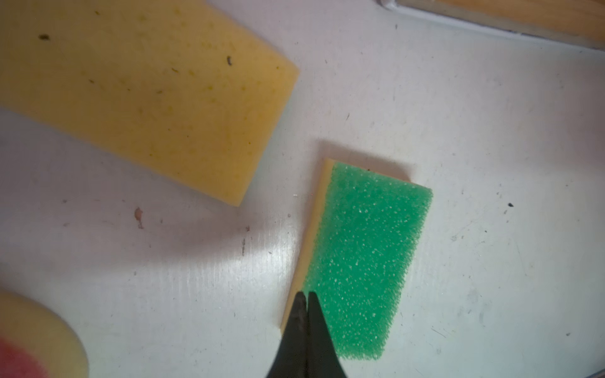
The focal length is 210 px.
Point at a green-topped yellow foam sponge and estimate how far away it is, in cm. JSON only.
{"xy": [370, 209], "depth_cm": 12.5}
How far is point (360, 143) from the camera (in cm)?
13.4
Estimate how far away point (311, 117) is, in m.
0.124
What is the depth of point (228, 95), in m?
0.094
